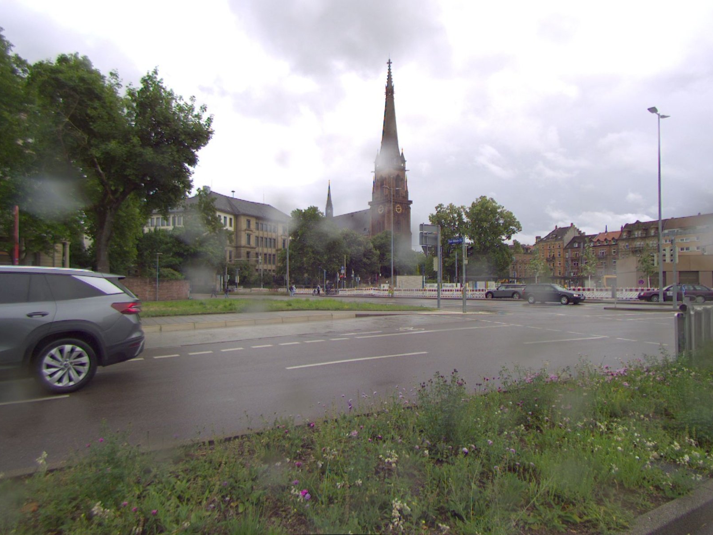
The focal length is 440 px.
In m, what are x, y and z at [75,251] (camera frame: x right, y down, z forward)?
(-43.97, -2.33, 67.33)

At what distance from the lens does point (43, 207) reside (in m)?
28.9

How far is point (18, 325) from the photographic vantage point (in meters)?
5.37

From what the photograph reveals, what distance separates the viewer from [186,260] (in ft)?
184

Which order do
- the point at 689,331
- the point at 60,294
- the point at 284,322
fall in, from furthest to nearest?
the point at 284,322 > the point at 689,331 > the point at 60,294

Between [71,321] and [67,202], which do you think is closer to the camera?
[71,321]

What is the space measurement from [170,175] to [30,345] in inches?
584

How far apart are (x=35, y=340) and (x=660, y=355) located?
28.0 feet

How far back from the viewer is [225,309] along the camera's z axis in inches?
673

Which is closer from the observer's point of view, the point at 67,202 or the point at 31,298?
the point at 31,298

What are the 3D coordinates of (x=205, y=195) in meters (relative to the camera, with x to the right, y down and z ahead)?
(-22.58, -10.30, 64.91)

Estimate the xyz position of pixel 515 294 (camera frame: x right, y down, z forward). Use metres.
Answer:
(13.47, 2.26, 37.58)

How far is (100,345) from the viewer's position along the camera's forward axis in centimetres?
590

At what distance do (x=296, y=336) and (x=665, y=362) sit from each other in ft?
24.0

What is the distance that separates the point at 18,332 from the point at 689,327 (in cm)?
910

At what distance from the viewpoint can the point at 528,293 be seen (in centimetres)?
3357

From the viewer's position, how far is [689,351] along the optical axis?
6431 millimetres

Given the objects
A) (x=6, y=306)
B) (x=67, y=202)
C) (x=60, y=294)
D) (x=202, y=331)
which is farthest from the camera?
(x=67, y=202)

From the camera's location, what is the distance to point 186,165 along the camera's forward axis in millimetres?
18644

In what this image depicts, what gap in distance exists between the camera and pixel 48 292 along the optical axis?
5685mm

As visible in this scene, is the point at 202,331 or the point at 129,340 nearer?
the point at 129,340

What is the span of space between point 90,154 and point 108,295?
13785 millimetres

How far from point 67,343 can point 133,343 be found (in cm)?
79
